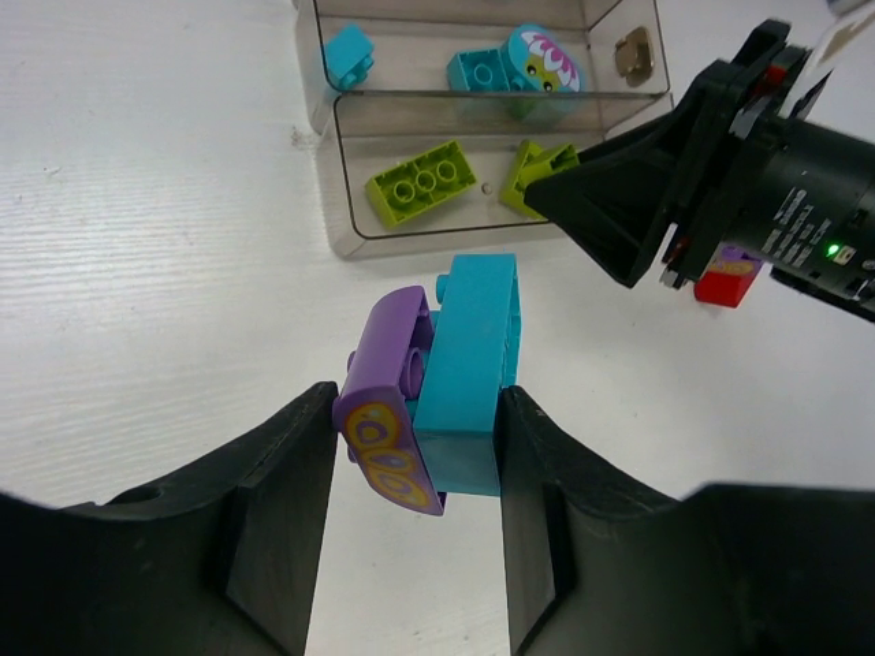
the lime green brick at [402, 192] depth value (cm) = 33.0
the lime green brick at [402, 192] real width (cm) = 3.2
